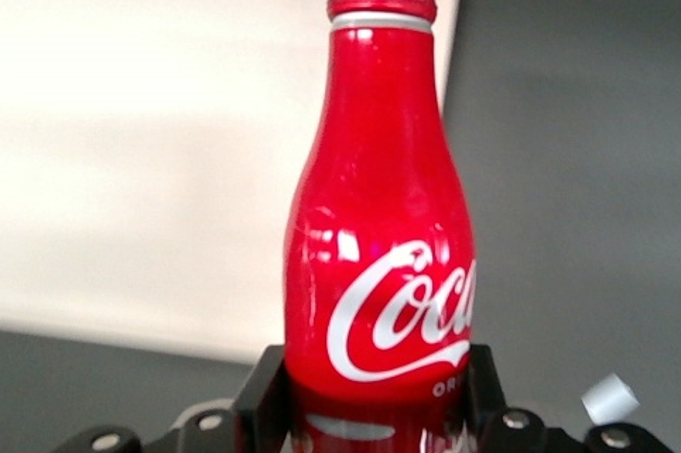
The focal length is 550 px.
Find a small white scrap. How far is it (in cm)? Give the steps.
Pixel: (608, 398)
Edge pixels: (589, 416), (629, 387)
Apparent size = √((629 − 589)² + (416 − 387)²) = 49 px
Actual size ≈ 3.0 cm
Depth = focal length × actual size ÷ apparent size = 550 × 3.0 ÷ 49 = 33.7 cm
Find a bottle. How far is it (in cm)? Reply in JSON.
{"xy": [377, 234], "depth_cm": 12.2}
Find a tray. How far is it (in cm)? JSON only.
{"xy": [146, 115], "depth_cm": 30.5}
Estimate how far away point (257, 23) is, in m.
0.295
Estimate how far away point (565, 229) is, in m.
0.318
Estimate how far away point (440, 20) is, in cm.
28.4
